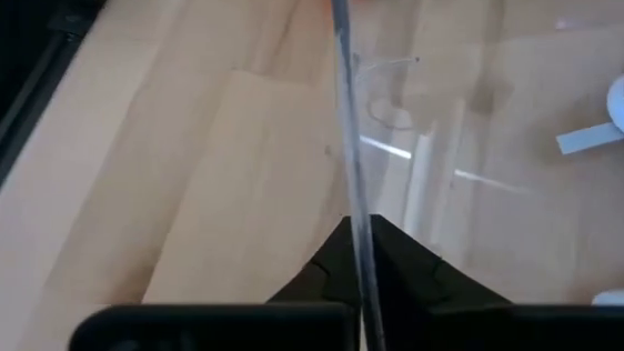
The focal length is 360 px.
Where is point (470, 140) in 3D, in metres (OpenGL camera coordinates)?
(0.072, 0.016, -0.160)

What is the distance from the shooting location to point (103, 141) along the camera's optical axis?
17.3cm

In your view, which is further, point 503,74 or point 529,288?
point 503,74

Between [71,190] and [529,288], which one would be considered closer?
[529,288]

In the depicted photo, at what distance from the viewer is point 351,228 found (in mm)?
95

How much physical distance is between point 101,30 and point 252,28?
80mm

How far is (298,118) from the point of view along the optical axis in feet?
0.553

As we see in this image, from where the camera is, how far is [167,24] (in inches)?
7.34

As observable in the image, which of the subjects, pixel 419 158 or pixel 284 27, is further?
pixel 284 27

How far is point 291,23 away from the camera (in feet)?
0.595

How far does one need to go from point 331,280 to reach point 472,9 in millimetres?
171

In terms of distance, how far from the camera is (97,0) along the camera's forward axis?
0.193m

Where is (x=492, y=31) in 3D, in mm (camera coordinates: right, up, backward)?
(90, 72, -173)

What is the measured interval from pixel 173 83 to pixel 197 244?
8.0 cm

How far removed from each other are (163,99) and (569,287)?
198 mm

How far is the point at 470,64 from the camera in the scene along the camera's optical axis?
0.169m

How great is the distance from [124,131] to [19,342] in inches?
3.83

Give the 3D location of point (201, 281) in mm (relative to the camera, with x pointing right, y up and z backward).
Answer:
(-46, -45, -153)

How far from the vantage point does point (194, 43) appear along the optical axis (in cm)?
18.2

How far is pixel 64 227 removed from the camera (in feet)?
0.536

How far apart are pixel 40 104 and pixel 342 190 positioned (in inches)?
6.08
